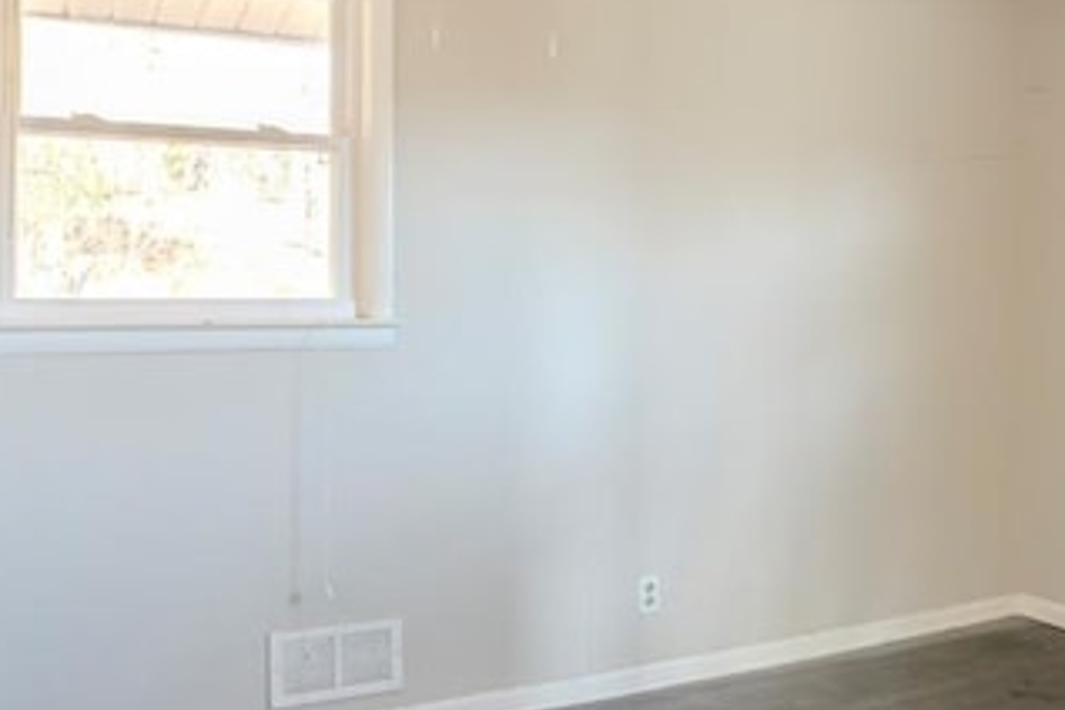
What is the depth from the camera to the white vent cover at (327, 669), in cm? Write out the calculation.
Edges: (267, 671), (403, 656)
Real span parallel to the image plane ≈ 38.0 cm
Apparent span = √((403 − 267)² + (671 − 656)²) = 137 px
Focal length ≈ 1070 px
Distance from the camera = focal length × real span ÷ apparent span = 1070 × 38.0 ÷ 137 = 296.8 cm
